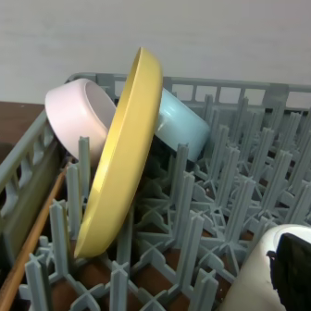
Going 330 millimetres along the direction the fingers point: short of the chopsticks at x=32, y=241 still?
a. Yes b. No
b

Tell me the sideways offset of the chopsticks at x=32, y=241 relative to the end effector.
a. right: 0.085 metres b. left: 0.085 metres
b

